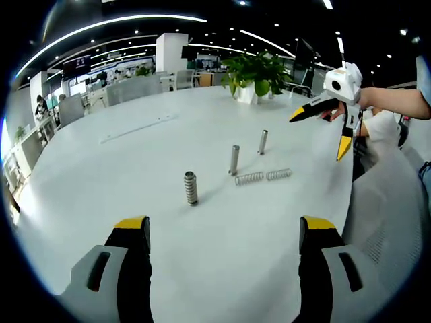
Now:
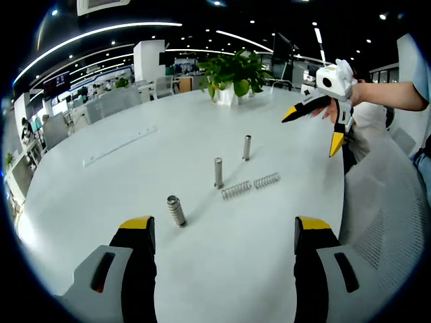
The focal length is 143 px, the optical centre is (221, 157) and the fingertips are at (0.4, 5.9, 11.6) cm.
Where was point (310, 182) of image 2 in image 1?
[318, 182]
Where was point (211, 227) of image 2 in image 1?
[221, 209]
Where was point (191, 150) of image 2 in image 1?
[209, 139]
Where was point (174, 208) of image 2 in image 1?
[189, 184]
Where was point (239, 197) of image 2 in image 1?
[251, 185]
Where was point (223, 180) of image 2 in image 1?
[237, 168]
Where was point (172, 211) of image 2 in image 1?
[187, 187]
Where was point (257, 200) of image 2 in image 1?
[268, 192]
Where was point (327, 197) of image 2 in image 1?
[334, 199]
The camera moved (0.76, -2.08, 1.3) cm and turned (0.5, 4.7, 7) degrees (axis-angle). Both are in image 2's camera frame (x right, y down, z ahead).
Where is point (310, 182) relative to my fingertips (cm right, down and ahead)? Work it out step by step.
Match in image 1: (318, 182)
Lens distortion: too large to triangulate
Depth by eye ~ 25.0 cm
Right of the camera ~ 18.2 cm
Down from the camera ~ 5.2 cm
Offset = (right, down, depth) - fingertips = (18.2, 5.2, 25.0) - (0.4, 5.9, 11.6) = (17.8, -0.7, 13.4) cm
Between the fingers? no
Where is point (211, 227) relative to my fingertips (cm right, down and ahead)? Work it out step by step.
Match in image 1: (221, 209)
Lens distortion: too large to triangulate
Depth by eye ~ 18.6 cm
Right of the camera ~ -1.5 cm
Down from the camera ~ 10.0 cm
Offset = (right, down, depth) - fingertips = (-1.5, 10.0, 18.6) - (0.4, 5.9, 11.6) = (-1.9, 4.1, 7.0) cm
Between the fingers? no
